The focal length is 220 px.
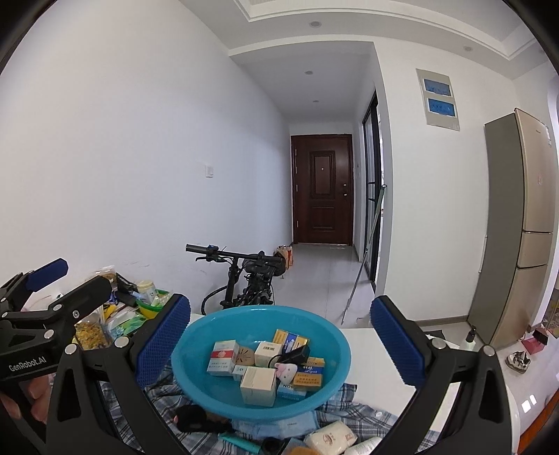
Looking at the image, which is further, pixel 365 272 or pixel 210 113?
pixel 365 272

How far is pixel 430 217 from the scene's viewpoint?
1296mm

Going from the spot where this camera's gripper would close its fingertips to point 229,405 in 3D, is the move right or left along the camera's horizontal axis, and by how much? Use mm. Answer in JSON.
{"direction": "left", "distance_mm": 71}

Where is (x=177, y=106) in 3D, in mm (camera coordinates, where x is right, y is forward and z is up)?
(-577, 974, 726)

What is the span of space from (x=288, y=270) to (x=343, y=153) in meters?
2.440

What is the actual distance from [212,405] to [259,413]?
0.068 m

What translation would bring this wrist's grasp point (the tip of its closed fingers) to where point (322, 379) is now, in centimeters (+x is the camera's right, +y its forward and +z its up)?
(8.3, 20.8, -24.0)

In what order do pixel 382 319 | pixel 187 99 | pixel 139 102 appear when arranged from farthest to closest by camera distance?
1. pixel 187 99
2. pixel 139 102
3. pixel 382 319

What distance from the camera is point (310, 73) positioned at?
1.887 metres

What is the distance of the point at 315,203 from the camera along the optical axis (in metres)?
4.160

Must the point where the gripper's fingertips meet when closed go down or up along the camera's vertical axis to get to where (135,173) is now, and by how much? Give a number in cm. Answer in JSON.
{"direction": "up", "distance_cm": 30.9}

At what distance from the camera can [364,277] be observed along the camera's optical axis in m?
2.663

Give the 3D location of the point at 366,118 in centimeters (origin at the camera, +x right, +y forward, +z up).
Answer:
(119.5, 245.3, 157.9)

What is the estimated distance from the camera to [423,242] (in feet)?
4.422

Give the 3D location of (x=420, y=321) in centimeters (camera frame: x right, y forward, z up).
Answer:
(123.4, 146.6, -76.0)

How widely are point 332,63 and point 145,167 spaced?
200.7 centimetres

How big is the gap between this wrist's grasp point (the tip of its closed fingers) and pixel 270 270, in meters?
1.631

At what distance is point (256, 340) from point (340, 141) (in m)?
4.021

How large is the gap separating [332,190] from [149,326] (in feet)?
13.708

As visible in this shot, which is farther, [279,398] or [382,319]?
[279,398]

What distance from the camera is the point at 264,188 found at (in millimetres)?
2586

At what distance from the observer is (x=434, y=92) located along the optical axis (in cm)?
104.8

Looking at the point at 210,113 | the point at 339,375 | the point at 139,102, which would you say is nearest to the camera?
the point at 339,375

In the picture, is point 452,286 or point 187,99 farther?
point 452,286

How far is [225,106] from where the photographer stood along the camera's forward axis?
1506 mm

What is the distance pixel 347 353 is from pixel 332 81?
2.730 metres

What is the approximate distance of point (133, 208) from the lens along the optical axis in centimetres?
80.1
